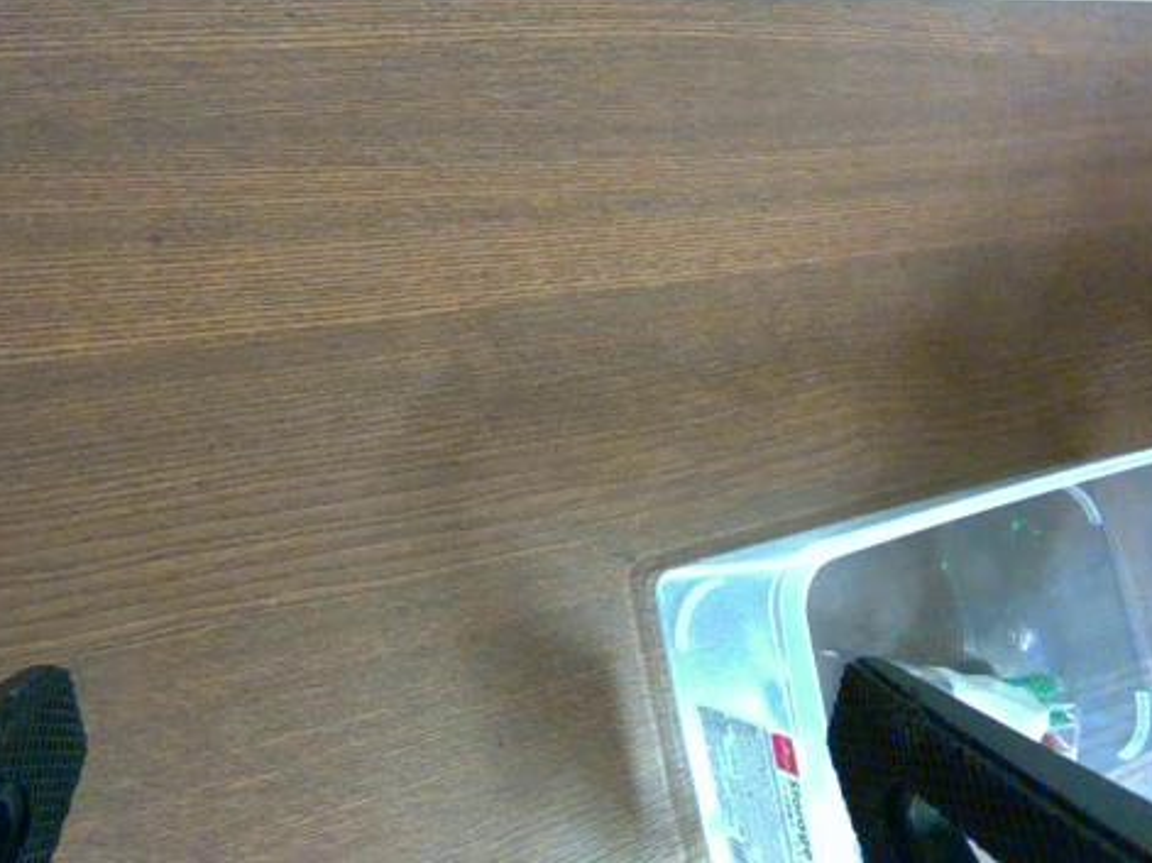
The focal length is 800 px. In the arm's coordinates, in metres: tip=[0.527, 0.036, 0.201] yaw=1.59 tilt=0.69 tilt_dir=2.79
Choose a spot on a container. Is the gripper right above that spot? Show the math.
Container: pixel (1043, 585)
Spot straight below the gripper: (290, 612)
Gap right in the image: about 0.388 m
Gap up in the image: about 0.012 m
Image right, in the arm's axes = (cos(yaw), sin(yaw)) = (cos(1.59), sin(1.59)) = (-0.019, 1.000)
Image up, in the arm's axes = (-sin(yaw), cos(yaw)) = (-1.000, -0.019)
Move = gap right * image right + gap up * image up = 0.388 * (-0.019, 1.000) + 0.012 * (-1.000, -0.019) = (-0.019, 0.388) m
Goal = tip + move = (0.527, 0.036) + (-0.019, 0.388) = (0.508, 0.424) m
Distance to move = sqrt((-0.019)^2 + 0.388^2) = 0.388 m
Lined up (within 0.02 m)? 0.388 >= 0.02, so no
